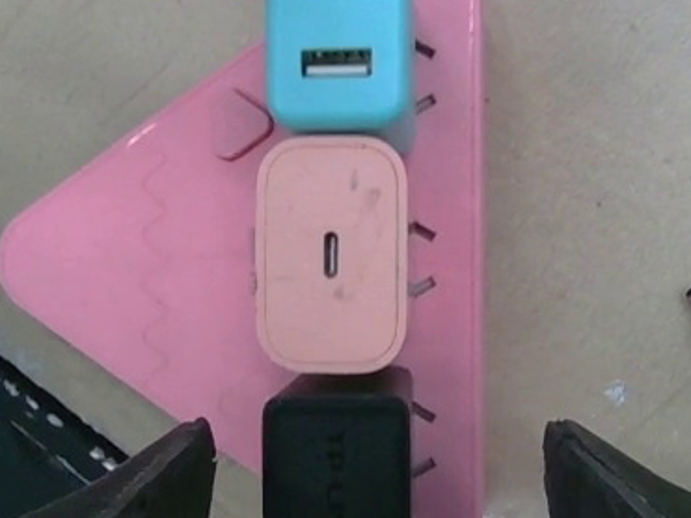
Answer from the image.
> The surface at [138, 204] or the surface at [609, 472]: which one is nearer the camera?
The surface at [609, 472]
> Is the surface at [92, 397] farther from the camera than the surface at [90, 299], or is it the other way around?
The surface at [92, 397]
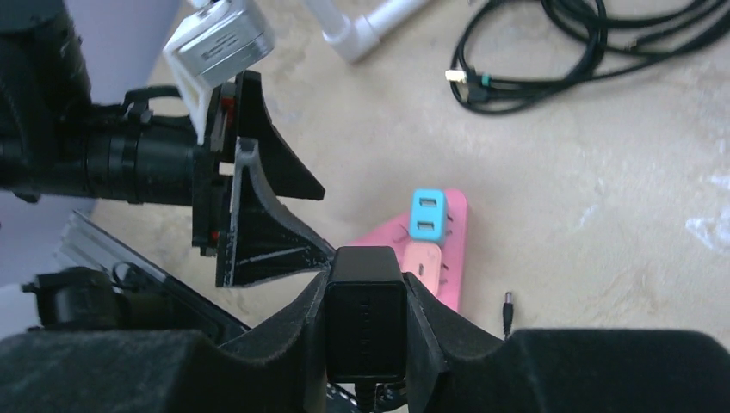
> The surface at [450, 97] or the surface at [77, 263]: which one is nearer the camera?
The surface at [450, 97]
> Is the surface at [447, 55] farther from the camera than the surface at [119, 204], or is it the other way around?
The surface at [119, 204]
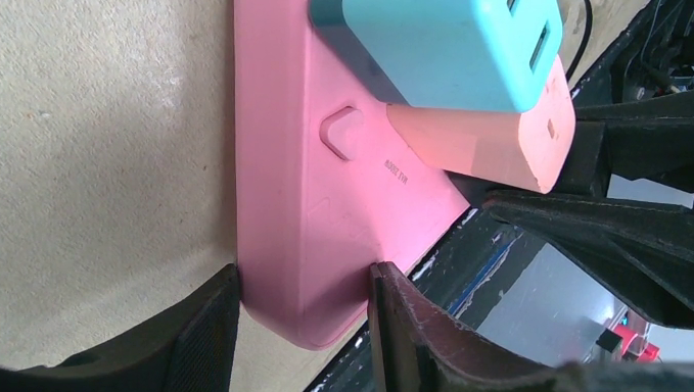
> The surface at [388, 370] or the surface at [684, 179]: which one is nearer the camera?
The surface at [388, 370]
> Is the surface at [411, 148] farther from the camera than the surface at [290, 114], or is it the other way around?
The surface at [411, 148]
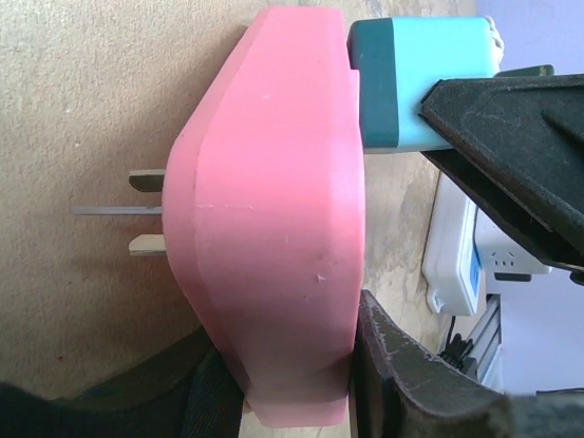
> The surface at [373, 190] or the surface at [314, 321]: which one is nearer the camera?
The surface at [314, 321]
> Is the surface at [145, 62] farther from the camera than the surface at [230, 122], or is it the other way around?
The surface at [145, 62]
